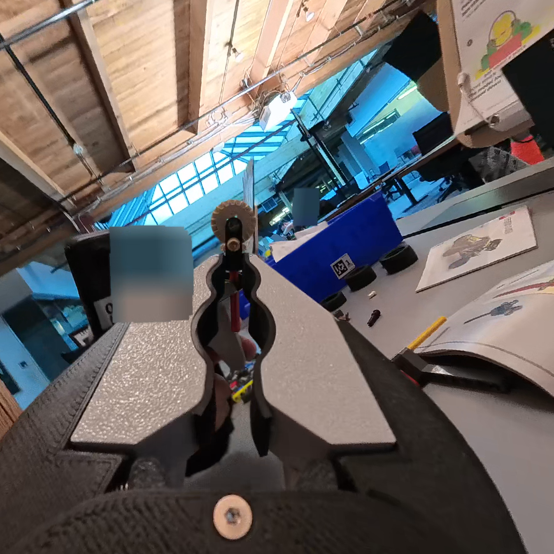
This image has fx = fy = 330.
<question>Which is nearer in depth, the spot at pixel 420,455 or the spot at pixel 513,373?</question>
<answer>the spot at pixel 420,455</answer>
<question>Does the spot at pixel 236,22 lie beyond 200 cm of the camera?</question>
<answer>yes</answer>
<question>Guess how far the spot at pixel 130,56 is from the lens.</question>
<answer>345.6 cm</answer>
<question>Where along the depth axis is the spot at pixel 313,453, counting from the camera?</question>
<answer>6.5 cm</answer>
